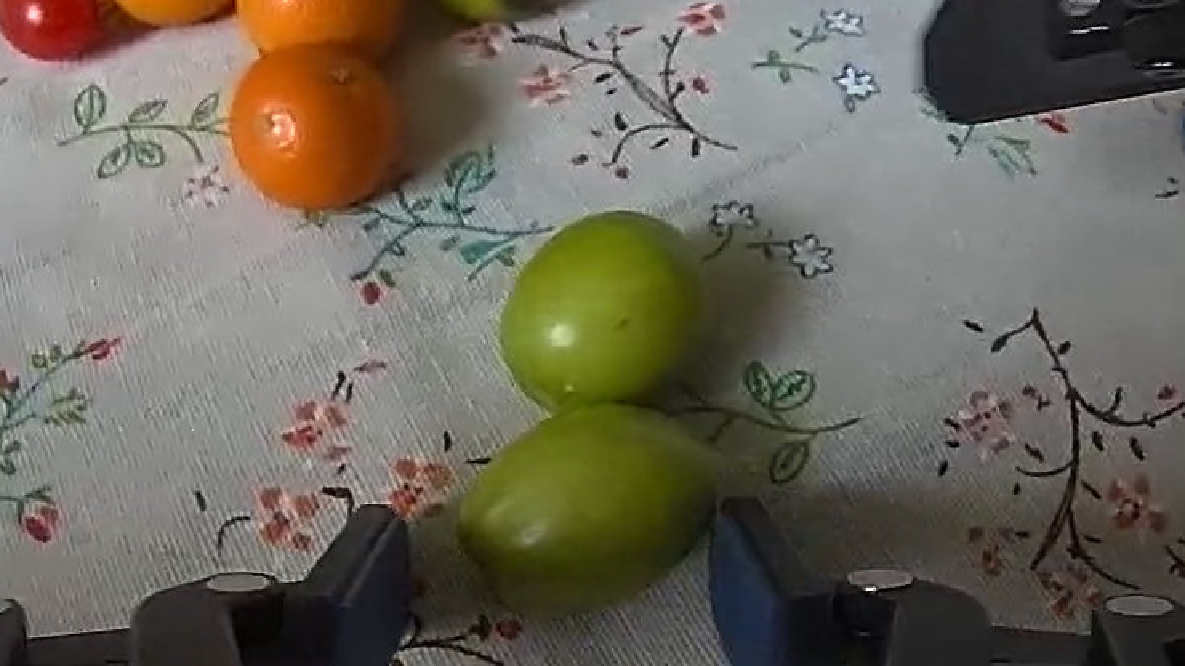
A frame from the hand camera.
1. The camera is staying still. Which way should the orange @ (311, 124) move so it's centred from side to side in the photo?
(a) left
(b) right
(b)
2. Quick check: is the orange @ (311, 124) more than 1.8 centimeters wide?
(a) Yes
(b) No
(a)
